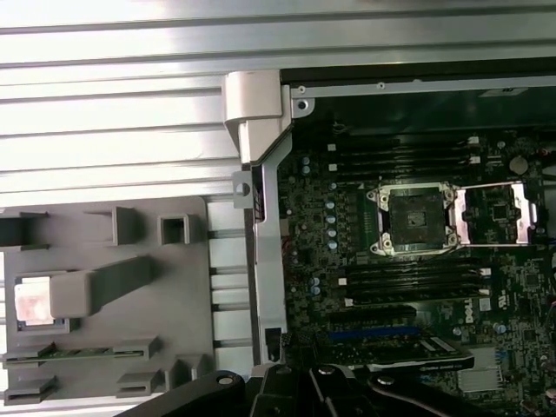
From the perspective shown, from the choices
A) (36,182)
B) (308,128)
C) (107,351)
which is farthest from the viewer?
(36,182)

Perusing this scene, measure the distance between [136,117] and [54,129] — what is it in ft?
0.302

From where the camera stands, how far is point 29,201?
0.375 meters

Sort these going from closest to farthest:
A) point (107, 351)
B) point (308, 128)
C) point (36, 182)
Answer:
1. point (308, 128)
2. point (107, 351)
3. point (36, 182)

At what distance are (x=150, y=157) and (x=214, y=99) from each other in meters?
0.095

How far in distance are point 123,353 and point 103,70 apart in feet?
1.001

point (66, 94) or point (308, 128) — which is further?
point (66, 94)

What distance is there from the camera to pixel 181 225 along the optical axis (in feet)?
1.189

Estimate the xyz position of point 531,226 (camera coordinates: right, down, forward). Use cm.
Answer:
(25.0, 1.4, 33.5)

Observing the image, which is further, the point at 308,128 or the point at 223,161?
the point at 223,161

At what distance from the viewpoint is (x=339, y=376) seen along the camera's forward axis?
10.9 cm

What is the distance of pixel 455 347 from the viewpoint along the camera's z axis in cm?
30.9

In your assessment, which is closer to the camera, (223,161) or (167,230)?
(167,230)

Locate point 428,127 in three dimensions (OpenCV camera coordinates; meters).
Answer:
(0.154, -0.086, 0.346)

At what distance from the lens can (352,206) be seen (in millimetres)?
354

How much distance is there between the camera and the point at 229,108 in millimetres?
215

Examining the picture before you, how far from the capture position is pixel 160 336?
0.368m

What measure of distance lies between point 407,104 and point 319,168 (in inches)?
4.88

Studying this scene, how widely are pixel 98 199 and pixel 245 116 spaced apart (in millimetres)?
246

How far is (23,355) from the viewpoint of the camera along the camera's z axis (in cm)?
34.1

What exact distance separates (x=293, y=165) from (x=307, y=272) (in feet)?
0.367

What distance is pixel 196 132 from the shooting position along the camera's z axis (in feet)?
1.248

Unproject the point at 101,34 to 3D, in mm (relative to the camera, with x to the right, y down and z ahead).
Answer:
(-196, -199, 382)
